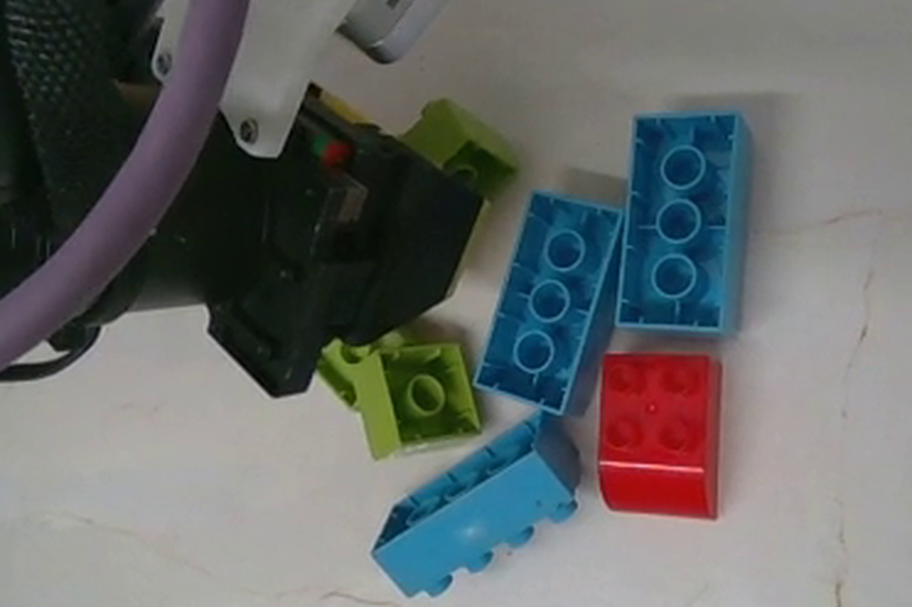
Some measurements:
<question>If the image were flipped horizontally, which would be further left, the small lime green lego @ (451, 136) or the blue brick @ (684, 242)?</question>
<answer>the blue brick</answer>
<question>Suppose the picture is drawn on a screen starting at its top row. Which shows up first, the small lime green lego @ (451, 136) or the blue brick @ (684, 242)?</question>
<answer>the small lime green lego</answer>
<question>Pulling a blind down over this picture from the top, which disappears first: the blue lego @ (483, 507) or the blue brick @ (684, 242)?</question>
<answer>the blue brick</answer>
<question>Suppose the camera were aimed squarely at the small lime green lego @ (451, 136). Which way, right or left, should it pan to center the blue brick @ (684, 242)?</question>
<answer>right</answer>
